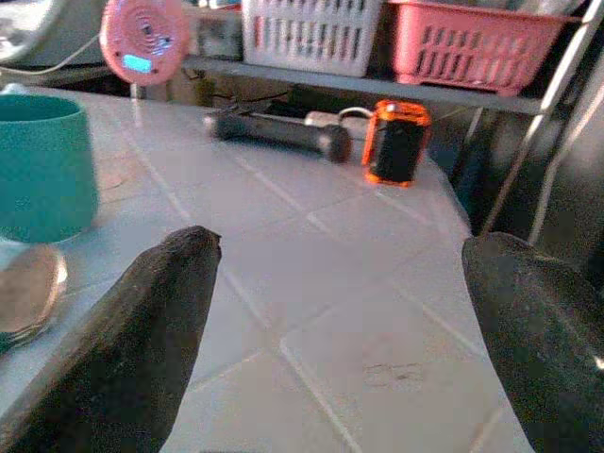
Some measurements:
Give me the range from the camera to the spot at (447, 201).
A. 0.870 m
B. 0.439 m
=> B.
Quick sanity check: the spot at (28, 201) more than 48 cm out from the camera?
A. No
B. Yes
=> A.
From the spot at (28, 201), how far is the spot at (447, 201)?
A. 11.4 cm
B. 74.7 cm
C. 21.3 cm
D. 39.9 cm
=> D.
